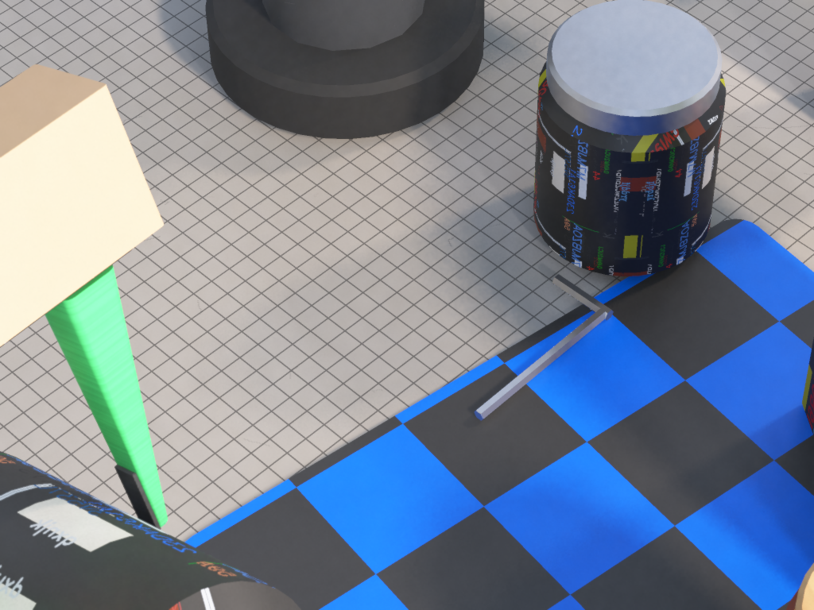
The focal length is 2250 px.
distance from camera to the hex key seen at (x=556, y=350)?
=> 98.7 cm.
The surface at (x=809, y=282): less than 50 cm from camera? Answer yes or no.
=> No.
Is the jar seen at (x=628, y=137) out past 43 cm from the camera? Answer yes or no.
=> Yes.
